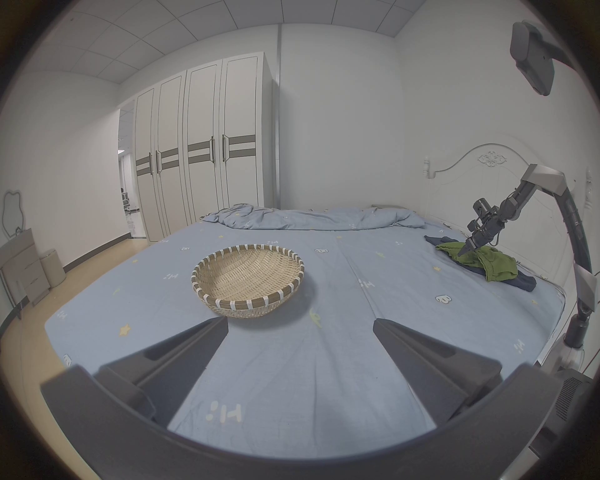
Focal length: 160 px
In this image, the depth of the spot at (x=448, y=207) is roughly 1.01 m.
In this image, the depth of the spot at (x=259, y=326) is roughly 0.30 m.
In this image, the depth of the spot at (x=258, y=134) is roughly 1.19 m.
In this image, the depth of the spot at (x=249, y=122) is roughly 1.14 m.
